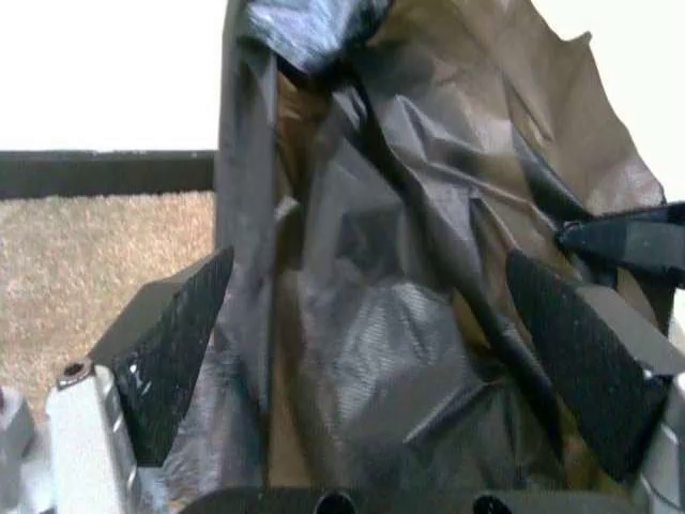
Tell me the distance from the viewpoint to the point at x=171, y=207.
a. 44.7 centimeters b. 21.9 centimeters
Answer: a
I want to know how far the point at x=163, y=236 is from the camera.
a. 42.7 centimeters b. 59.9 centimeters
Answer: a
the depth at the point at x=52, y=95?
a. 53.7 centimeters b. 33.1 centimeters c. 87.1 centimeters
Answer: b
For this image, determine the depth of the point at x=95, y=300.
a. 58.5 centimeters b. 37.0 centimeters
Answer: b
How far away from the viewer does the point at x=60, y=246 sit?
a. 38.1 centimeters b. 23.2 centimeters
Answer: a
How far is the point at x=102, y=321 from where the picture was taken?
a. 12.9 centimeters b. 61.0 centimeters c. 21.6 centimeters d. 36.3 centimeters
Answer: d
